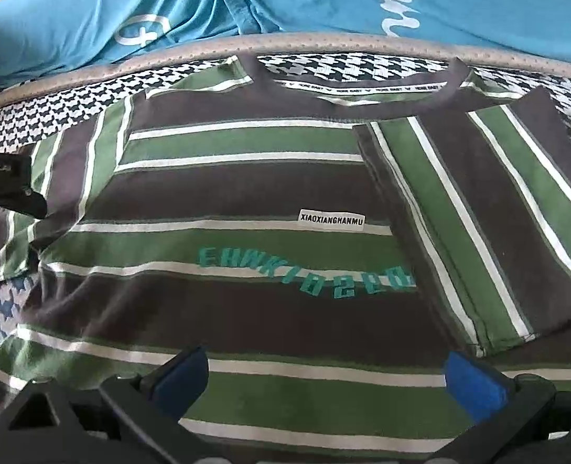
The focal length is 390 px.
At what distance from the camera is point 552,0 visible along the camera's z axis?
274mm

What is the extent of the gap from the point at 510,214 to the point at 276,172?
0.476 ft

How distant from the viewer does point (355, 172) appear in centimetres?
23.8

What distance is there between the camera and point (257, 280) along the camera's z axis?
0.204 meters

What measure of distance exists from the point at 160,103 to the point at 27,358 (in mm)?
215

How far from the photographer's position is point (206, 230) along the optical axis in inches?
8.90

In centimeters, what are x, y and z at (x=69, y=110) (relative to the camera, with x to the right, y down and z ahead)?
(-23.1, -13.1, 35.8)

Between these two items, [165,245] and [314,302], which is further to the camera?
[165,245]

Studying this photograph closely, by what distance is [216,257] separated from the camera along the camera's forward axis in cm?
21.4

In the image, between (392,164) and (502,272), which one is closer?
(502,272)

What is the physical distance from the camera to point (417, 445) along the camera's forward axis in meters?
0.143

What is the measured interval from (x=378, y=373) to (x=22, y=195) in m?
0.222

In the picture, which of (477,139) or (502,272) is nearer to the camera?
(502,272)

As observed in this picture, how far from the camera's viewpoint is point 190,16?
36.6 cm

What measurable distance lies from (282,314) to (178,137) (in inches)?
6.26

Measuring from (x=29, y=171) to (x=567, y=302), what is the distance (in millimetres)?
305

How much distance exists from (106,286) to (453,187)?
0.698ft

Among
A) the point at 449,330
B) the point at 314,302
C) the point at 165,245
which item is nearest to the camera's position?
the point at 449,330

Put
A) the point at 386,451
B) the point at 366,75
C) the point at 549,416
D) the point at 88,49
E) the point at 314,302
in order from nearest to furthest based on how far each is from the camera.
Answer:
the point at 549,416 < the point at 386,451 < the point at 314,302 < the point at 366,75 < the point at 88,49

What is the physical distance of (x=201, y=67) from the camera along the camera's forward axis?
1.173 feet

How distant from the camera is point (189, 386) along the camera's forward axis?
105 millimetres

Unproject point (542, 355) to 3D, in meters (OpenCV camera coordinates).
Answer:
(0.123, 0.058, 0.152)

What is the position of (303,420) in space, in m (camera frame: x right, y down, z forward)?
(0.007, 0.082, 0.157)
